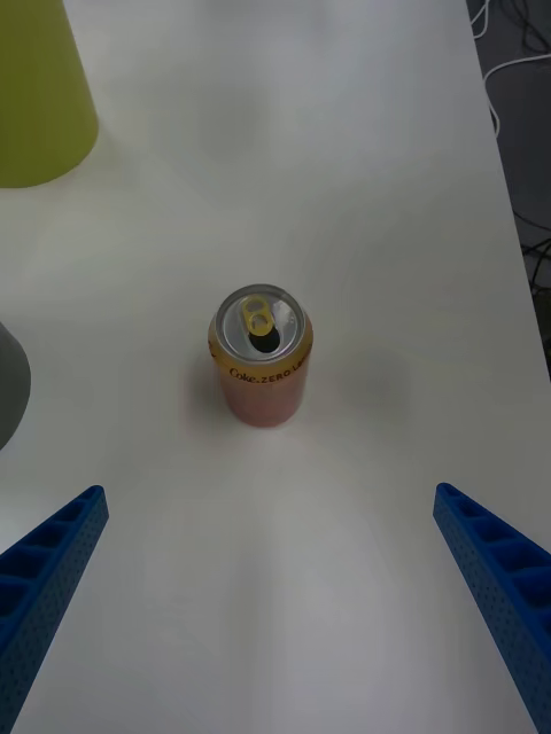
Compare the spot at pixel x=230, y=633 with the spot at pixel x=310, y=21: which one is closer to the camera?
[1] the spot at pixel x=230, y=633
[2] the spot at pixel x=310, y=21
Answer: [1]
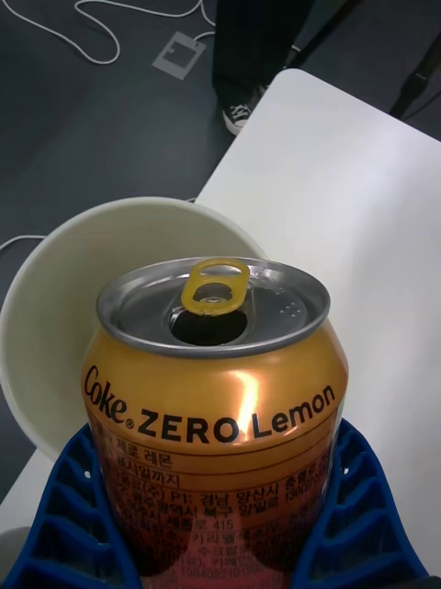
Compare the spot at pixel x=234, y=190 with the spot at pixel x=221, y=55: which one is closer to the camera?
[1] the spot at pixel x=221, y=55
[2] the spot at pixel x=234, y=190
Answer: [2]
